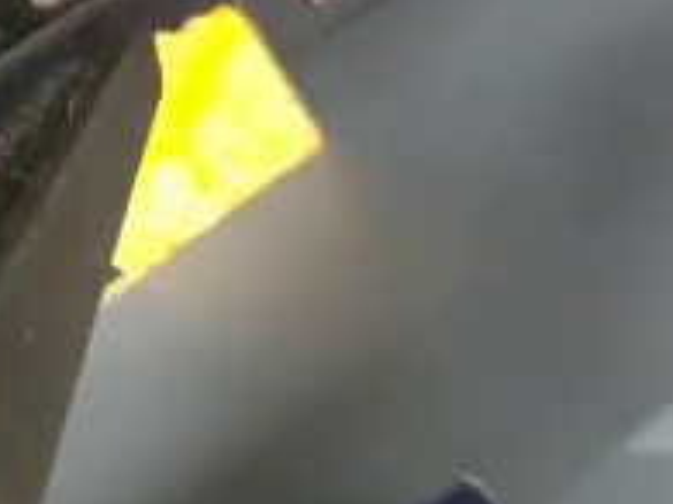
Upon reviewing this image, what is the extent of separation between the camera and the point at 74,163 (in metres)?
0.106

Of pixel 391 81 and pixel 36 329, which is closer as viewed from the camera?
pixel 36 329

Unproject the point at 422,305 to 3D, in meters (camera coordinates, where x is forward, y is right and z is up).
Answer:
(0.324, 0.025, -0.014)

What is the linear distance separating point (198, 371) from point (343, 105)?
92mm

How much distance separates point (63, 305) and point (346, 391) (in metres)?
0.220

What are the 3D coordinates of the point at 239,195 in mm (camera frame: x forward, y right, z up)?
(349, -28, 18)

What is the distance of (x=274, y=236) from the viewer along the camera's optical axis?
0.346 meters

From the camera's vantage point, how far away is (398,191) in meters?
0.340

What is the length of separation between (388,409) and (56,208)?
220 millimetres

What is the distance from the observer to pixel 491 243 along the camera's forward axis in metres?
0.326

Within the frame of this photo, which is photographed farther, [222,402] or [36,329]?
[222,402]

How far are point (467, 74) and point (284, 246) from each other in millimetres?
78

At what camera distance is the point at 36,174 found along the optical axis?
0.339 ft

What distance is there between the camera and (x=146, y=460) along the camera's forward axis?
32.8cm

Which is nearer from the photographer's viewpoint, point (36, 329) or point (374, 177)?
point (36, 329)

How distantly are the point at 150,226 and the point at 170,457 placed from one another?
65mm

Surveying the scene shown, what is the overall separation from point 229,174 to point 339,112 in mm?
43

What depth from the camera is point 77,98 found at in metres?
0.114

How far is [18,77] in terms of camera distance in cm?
27.0

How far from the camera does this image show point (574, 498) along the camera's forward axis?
29.1 centimetres

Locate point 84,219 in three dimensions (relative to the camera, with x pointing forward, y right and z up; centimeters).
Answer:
(10.8, -2.3, 0.3)
